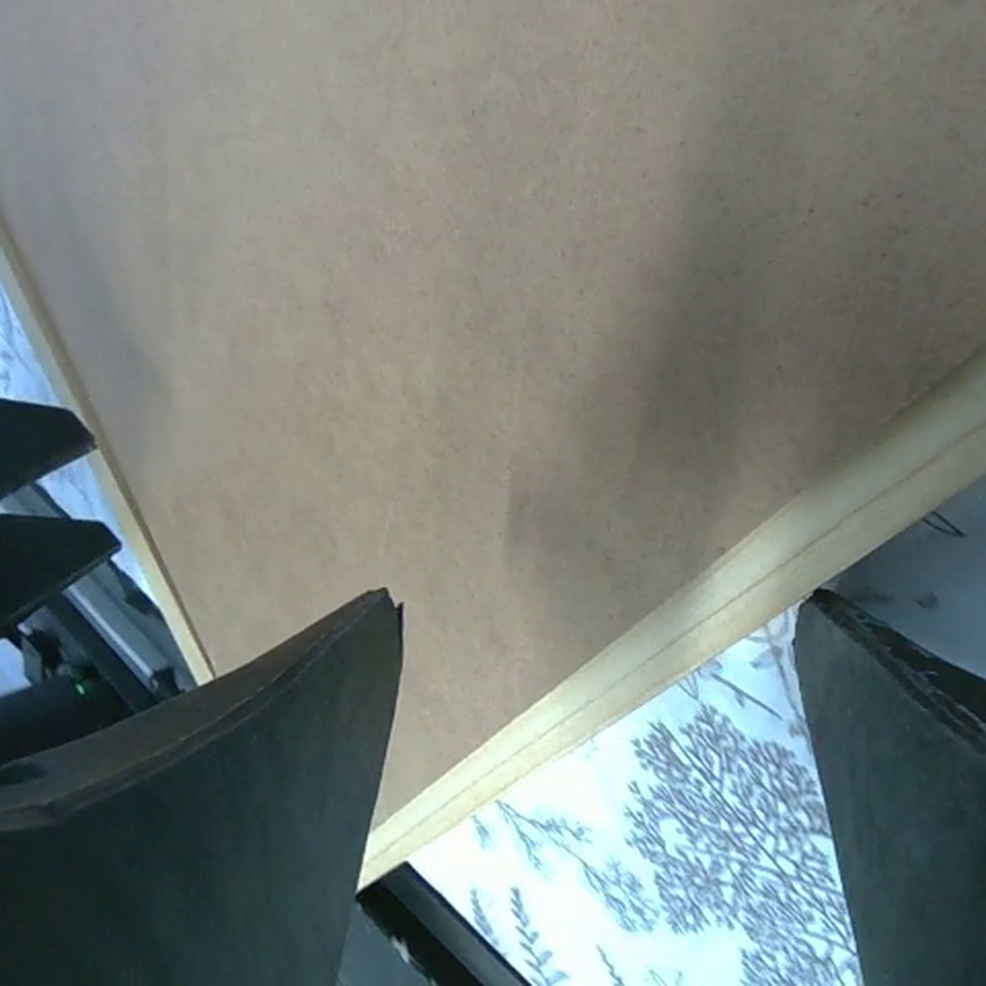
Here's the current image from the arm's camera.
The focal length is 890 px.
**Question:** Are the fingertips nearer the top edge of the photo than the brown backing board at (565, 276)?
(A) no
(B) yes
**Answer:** A

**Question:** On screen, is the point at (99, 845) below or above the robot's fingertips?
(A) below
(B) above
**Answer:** A

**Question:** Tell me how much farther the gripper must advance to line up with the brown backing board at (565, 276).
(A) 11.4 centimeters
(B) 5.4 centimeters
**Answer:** B

